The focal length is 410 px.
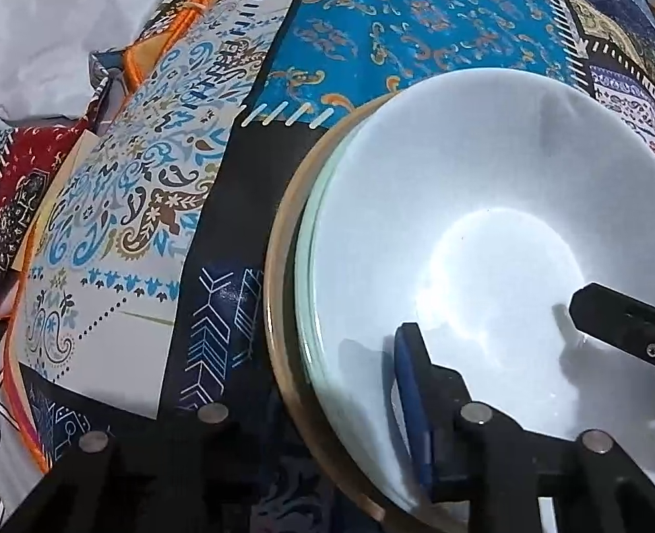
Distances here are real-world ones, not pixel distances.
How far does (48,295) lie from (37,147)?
162mm

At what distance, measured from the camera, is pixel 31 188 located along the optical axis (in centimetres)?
21.5

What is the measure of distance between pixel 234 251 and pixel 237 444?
0.237ft

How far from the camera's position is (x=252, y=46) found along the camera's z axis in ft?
0.61

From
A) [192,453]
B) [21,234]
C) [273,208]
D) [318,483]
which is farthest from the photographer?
[21,234]

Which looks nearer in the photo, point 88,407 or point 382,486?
point 382,486

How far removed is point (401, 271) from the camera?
12.7 centimetres

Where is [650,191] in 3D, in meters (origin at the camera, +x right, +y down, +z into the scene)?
(0.121, -0.026, 0.115)

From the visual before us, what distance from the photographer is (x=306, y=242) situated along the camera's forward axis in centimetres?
9.5

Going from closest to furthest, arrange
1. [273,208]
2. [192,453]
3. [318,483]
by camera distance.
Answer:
[192,453]
[318,483]
[273,208]

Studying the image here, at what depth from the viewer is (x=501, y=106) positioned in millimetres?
122

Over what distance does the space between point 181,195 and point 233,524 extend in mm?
120

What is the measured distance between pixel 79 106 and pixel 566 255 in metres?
0.40

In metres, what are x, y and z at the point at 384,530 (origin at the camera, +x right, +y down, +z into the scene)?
(0.017, 0.087, 0.112)

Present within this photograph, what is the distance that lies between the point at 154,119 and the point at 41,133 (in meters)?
0.15

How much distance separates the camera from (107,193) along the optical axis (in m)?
0.16

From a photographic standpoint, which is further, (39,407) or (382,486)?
(39,407)

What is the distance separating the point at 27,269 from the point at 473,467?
0.23m

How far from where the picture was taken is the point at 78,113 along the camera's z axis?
30.8 centimetres

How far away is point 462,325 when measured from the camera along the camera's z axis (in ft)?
0.43

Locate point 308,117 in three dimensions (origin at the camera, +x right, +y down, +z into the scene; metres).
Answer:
(-0.008, -0.058, 0.153)

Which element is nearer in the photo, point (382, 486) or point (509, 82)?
point (382, 486)

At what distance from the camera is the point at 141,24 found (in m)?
0.33
